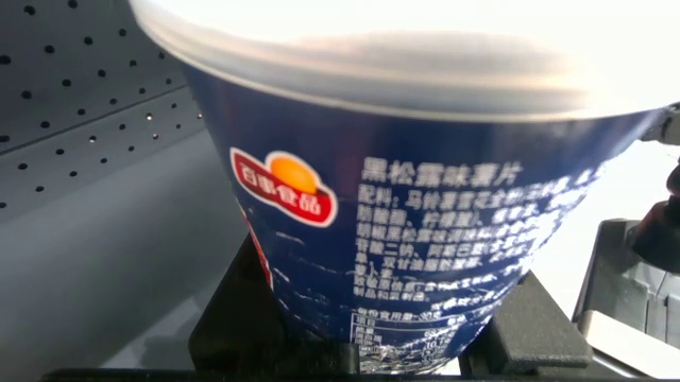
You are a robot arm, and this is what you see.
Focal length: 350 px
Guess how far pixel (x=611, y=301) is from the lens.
Approx. 43.2 cm

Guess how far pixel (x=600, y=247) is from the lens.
Approx. 49.6 cm

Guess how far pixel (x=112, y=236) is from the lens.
Approx. 25.4 cm

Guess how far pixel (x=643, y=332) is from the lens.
Approx. 40.0 cm

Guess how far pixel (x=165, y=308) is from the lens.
Approx. 22.6 cm

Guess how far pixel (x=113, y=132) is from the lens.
Approx. 28.9 cm

